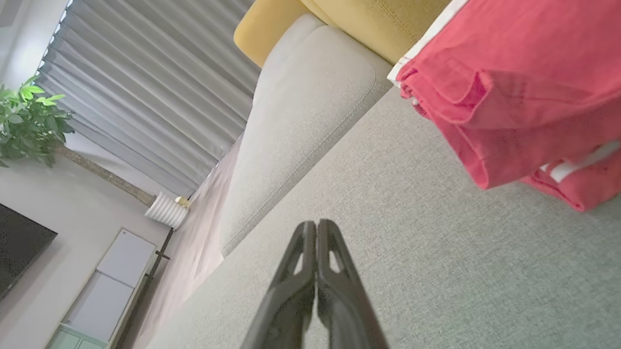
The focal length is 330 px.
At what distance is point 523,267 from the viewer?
16.4cm

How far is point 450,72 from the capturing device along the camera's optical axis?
163 millimetres

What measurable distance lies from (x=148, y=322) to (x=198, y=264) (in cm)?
65.4

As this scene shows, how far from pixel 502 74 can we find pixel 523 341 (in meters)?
0.119

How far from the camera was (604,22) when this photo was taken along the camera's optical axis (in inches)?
5.27

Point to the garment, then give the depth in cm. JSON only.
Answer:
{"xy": [569, 56], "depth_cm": 13.4}

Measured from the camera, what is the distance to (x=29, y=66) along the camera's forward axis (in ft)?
11.795

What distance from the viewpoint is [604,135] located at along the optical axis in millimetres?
133

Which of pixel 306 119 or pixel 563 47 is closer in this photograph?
pixel 563 47

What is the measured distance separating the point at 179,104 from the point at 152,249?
1.760 m

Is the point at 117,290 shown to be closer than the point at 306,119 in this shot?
No

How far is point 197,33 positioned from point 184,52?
0.246 meters

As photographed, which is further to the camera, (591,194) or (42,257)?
(42,257)

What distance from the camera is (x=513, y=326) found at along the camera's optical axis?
0.498ft

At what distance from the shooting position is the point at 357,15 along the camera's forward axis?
607 mm

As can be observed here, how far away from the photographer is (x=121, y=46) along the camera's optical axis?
360.0 cm

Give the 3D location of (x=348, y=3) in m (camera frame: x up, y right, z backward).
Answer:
(0.293, 0.065, -0.600)

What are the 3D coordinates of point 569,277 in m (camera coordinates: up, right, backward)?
(-0.047, 0.119, -0.146)
